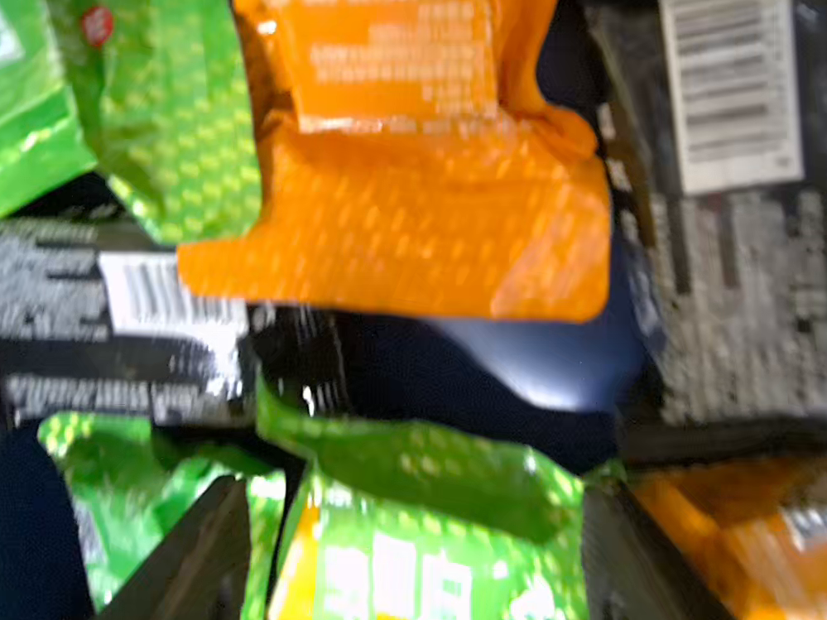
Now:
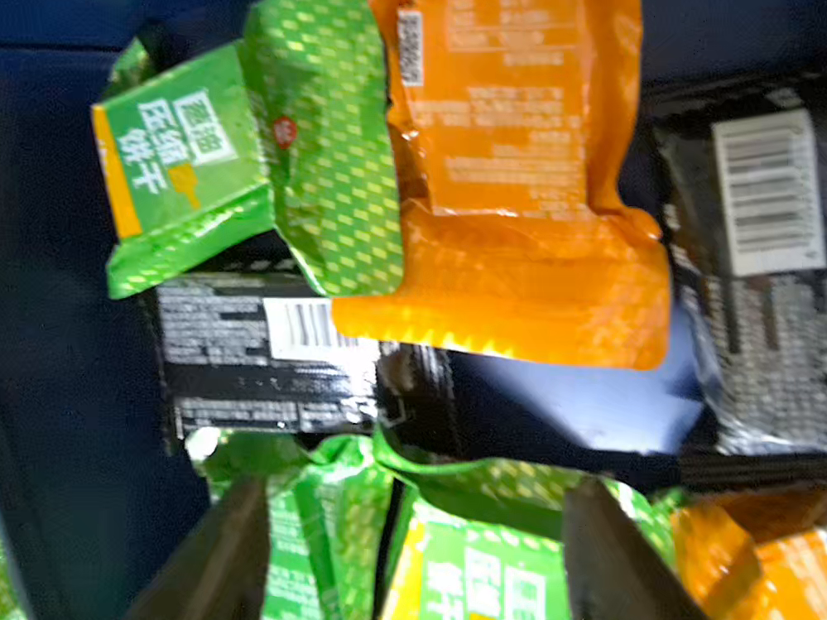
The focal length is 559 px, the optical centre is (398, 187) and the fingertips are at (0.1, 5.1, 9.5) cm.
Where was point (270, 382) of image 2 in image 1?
[114, 358]
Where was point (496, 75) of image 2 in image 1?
out of view
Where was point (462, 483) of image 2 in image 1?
[375, 453]
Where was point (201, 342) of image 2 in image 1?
[25, 308]
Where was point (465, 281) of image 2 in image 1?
[349, 217]
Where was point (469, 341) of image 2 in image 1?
[357, 295]
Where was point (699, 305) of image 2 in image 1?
[639, 235]
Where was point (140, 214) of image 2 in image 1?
out of view
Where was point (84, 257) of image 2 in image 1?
out of view
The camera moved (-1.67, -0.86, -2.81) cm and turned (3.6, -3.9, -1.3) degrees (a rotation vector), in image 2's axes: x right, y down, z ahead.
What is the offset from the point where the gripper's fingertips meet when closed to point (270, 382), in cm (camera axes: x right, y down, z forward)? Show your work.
In image 1: (114, 358)
Lens distortion: small
With the camera's turn undone = (114, 358) rotated by (-3.6, 3.9, 1.3) degrees = (151, 385)
Shift in x = 151 − 270 = -119 px
Pixels from centre = 151 − 398 = -247 px
Depth = (focal length × move right − pixels from centre × move ahead) ÷ shift = (559 × (-1.67) − (-247) × (-2.81)) ÷ (-119) = (-933.53 − 694.07) ÷ (-119) = -1627.6 ÷ (-119) = 13.7 cm
Right of the camera ≈ -3.2 cm
Down from the camera ≈ 4.5 cm
Offset = (right, down, depth) − fingertips = (-3.2, 4.5, 13.7) − (0.1, 5.1, 9.5) = (-3.3, -0.6, 4.2) cm
Would the fingertips close on that exact spot? no
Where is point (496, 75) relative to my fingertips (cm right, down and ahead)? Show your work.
In image 1: out of view, so can't triangulate
Depth ≈ 10.8 cm
Right of the camera ≈ 1.9 cm
Down from the camera ≈ -2.0 cm
Offset = (right, down, depth) − fingertips = (1.9, -2.0, 10.8) − (0.1, 5.1, 9.5) = (1.8, -7.1, 1.3) cm
Would the fingertips close on that exact spot? no
